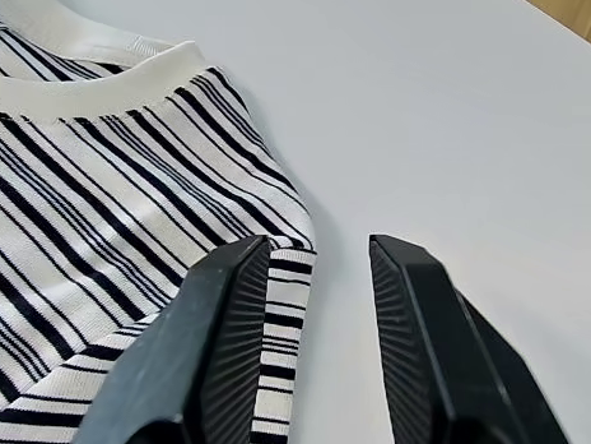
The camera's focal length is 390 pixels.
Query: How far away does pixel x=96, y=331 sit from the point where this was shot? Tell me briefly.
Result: Looks like 126 mm.
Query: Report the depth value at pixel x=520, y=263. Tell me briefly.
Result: It's 166 mm away.
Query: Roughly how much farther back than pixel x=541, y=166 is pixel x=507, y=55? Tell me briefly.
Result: Roughly 36 mm farther from the camera.
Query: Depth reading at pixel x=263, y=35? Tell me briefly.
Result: I'd say 199 mm.
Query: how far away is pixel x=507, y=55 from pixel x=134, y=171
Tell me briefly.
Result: My estimate is 223 mm.
